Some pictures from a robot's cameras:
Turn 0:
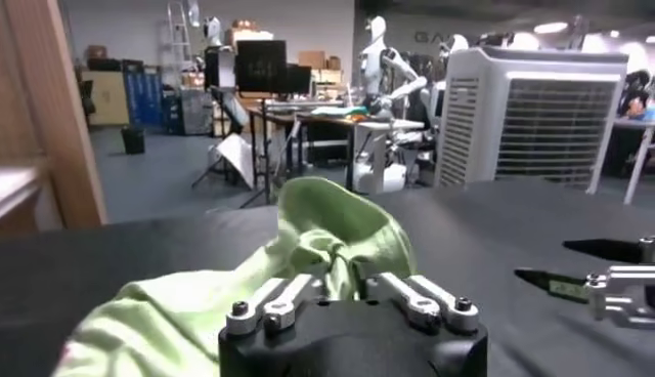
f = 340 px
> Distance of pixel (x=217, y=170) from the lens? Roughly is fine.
3.8m
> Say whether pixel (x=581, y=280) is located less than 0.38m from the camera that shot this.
Yes
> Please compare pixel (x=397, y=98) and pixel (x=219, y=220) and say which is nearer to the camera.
Pixel (x=219, y=220)
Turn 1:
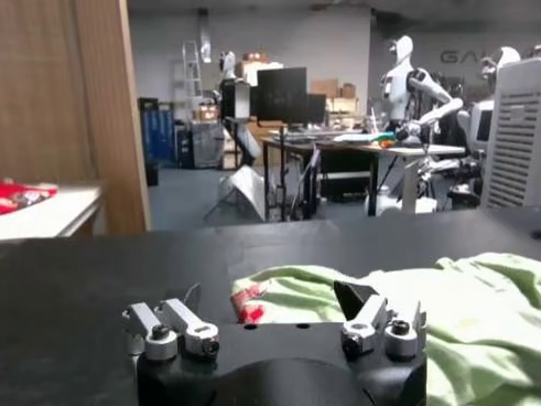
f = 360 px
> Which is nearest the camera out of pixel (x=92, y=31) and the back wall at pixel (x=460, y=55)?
Pixel (x=92, y=31)
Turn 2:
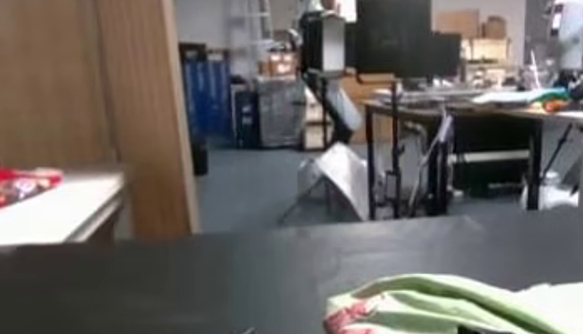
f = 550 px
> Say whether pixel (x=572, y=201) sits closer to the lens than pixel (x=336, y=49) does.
Yes
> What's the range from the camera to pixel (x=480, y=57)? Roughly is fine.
6.8m
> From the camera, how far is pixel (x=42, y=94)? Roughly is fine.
1.4m
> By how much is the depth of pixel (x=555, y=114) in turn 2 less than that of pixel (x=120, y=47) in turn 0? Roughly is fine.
4.9m
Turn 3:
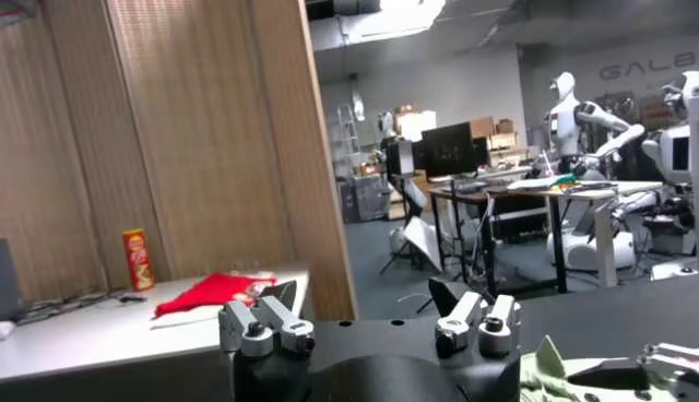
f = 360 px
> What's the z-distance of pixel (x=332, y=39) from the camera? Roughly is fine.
6.5m
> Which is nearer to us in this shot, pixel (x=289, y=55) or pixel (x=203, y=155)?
Pixel (x=289, y=55)
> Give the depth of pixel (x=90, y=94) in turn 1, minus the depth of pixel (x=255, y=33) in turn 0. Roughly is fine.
-5.4m
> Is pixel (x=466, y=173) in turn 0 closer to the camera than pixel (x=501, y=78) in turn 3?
Yes
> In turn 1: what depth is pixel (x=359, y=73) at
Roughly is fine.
7.4m
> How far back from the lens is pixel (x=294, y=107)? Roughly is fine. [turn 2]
6.3m
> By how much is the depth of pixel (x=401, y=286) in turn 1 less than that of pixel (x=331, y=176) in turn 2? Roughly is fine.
2.9m
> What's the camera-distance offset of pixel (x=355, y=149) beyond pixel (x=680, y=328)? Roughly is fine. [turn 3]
7.2m
